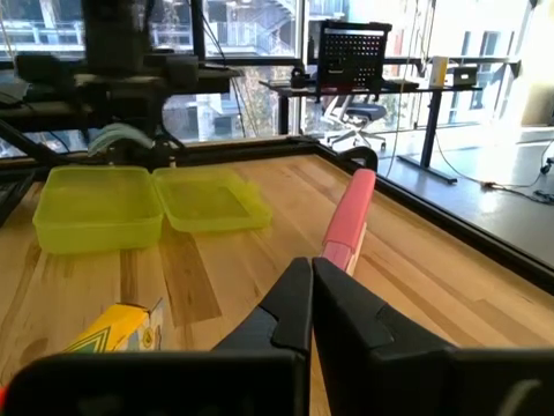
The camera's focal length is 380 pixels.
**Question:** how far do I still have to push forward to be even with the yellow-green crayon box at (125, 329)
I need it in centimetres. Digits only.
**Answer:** 8.9

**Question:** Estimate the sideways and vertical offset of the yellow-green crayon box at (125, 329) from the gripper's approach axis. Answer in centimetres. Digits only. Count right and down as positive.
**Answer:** [-10.3, 9.0]

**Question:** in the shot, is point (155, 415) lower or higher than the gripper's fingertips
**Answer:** lower

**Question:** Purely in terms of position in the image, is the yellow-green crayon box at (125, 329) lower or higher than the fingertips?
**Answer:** lower

